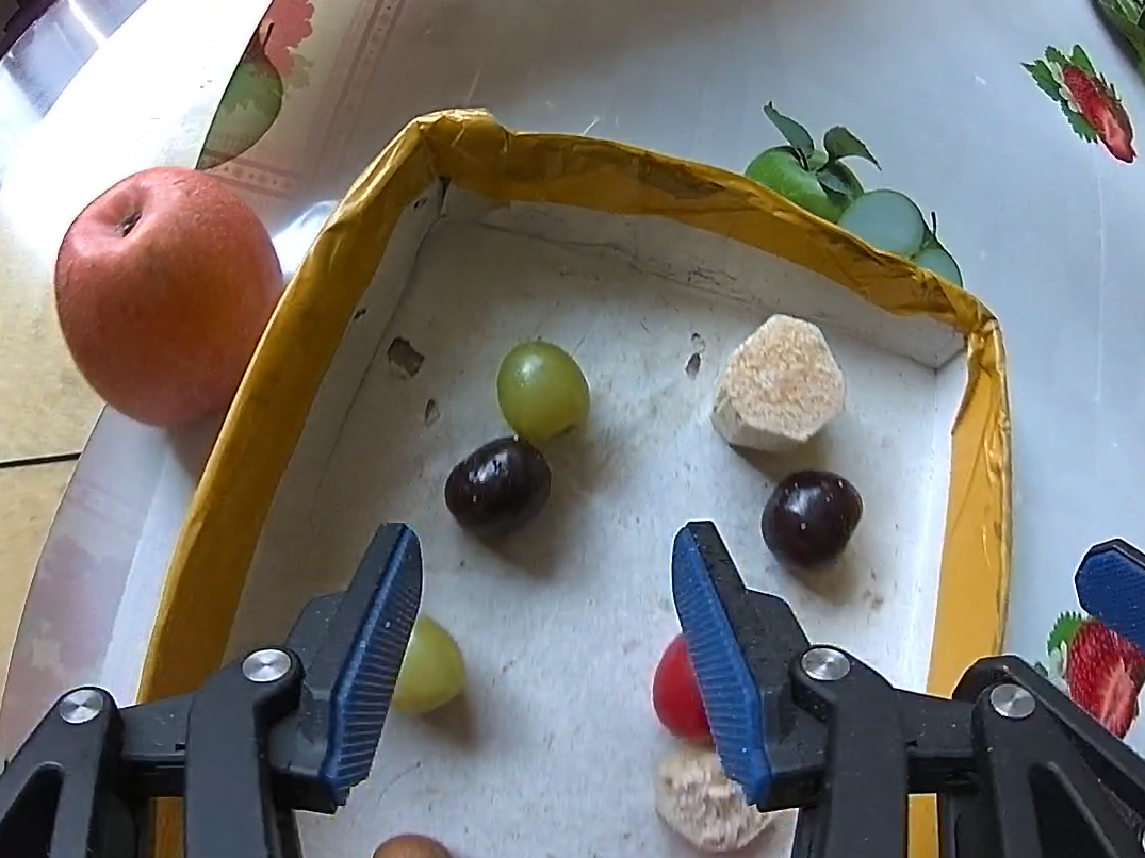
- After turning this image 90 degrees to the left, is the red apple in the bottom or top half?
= bottom
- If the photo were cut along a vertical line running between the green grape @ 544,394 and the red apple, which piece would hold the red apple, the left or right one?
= left
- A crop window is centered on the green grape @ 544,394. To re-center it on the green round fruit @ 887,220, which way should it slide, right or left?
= right
